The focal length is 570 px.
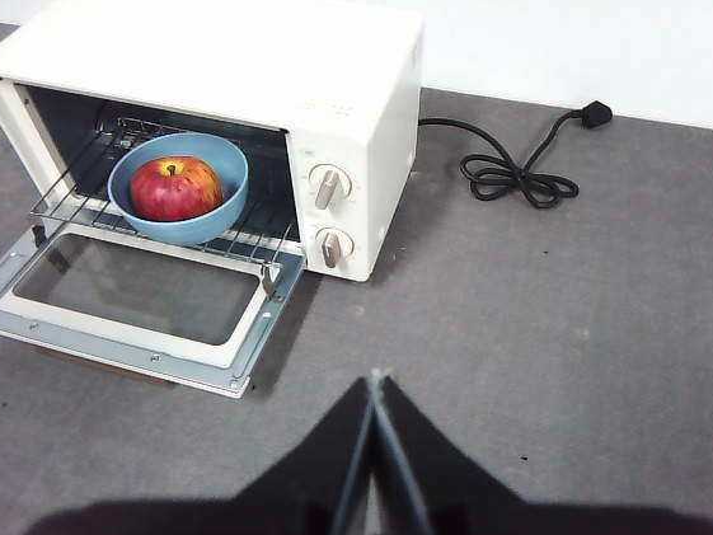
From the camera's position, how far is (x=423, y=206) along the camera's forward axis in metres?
0.68

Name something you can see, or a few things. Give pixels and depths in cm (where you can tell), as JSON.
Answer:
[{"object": "wire rack", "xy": [258, 238]}, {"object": "blue bowl", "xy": [181, 230], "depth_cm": 48.3}, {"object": "oven", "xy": [233, 66], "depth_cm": 49.8}, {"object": "black cord", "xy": [506, 168]}]

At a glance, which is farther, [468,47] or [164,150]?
[468,47]

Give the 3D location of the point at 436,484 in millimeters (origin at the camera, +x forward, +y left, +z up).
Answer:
(82, -12, -32)

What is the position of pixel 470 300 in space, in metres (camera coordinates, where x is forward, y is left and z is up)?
(0.590, -0.119, -0.034)

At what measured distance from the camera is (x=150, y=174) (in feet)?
1.63

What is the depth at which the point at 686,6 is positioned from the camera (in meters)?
0.67

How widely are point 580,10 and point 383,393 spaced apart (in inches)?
28.73

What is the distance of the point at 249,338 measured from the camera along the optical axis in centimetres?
51.3

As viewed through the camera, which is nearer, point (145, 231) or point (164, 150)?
point (145, 231)

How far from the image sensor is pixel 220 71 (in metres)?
0.49

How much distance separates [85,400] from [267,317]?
0.18 meters

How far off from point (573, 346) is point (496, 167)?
9.91 inches

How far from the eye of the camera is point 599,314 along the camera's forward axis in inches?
22.61

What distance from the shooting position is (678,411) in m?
0.51

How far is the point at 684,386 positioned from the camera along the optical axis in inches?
20.48

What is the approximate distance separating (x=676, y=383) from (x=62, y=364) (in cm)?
57.3

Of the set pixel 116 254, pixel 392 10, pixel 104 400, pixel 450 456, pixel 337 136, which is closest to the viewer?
pixel 450 456
